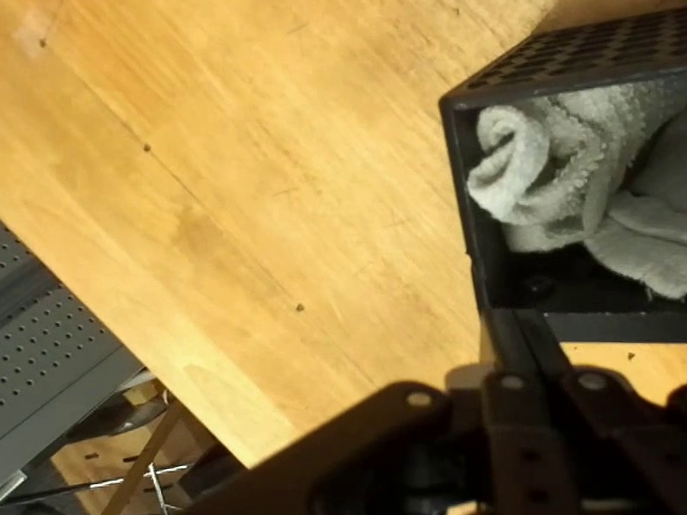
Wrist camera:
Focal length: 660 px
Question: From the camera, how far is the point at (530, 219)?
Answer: Roughly 20.0 cm.

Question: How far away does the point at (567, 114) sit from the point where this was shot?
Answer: Roughly 19.2 cm.

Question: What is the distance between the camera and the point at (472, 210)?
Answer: Roughly 19.8 cm.

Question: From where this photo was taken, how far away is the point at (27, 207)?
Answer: Roughly 49.0 cm.

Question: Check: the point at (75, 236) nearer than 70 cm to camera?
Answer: Yes.

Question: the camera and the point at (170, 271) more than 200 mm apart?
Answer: Yes.

